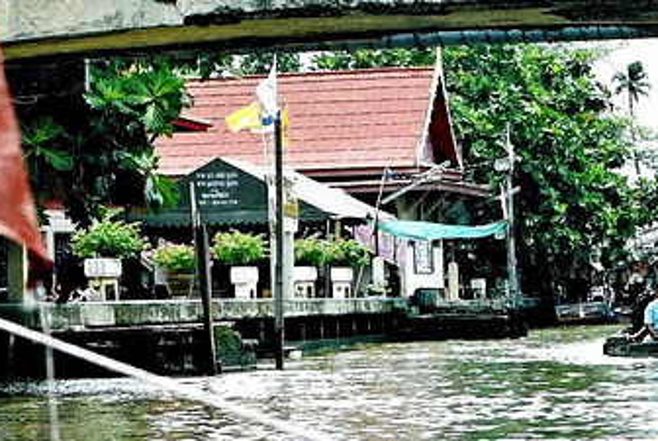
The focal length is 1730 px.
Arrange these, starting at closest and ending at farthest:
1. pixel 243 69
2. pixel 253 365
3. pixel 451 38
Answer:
pixel 451 38, pixel 253 365, pixel 243 69

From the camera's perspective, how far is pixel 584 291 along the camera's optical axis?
204 feet

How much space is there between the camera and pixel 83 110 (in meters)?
17.5

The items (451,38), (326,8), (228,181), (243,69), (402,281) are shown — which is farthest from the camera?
(243,69)

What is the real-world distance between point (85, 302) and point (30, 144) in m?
4.97

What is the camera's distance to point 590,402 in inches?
654

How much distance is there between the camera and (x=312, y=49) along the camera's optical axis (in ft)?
42.2

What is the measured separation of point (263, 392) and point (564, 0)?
8.85 m

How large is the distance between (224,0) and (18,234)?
696cm

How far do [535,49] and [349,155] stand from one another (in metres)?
11.4

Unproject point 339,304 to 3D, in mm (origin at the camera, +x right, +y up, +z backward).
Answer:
(195, -1558, -32267)

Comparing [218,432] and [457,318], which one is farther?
[457,318]

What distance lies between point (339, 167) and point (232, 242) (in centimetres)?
963

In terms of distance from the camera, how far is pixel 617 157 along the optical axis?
171 ft

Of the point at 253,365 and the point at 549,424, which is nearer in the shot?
the point at 549,424

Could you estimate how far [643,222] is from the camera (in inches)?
2557

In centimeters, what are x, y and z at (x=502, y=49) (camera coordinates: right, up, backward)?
(475, 467, -4753)

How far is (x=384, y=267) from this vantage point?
44247 millimetres

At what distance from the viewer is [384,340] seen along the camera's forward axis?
119ft

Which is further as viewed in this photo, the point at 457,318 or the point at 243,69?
the point at 243,69

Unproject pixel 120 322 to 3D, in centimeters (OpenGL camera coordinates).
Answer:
(-264, -129, -2185)

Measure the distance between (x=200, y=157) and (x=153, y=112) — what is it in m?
19.8

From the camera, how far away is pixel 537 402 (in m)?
16.8
